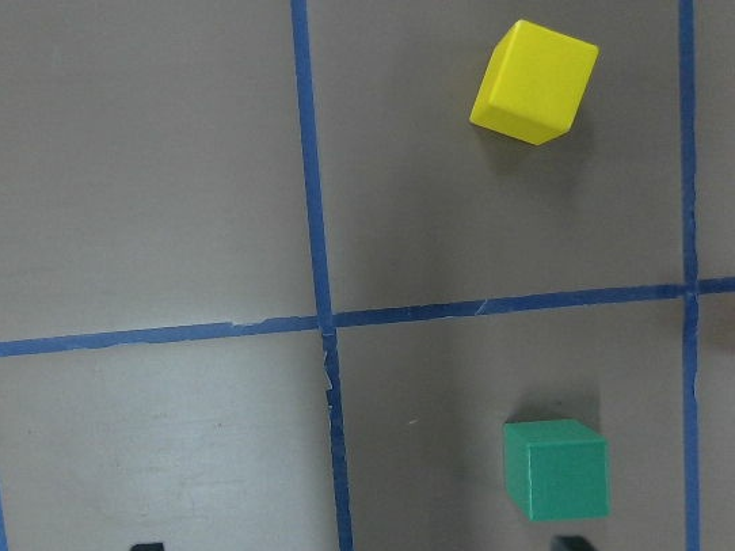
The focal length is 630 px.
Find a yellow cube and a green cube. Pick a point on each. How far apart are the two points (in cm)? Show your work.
Yellow cube: pixel (534, 80), depth ≈ 35.2 cm
Green cube: pixel (560, 468), depth ≈ 37.5 cm
Offset across the image ≈ 22.4 cm
Depth offset = 37.5 − 35.2 = 2.3 cm
Distance = √(offset across the image² + depth offset²) = √(22.4² + 2.3²) = 22.5 cm
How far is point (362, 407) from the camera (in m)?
0.423
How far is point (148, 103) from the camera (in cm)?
40.2
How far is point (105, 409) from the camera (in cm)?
42.5
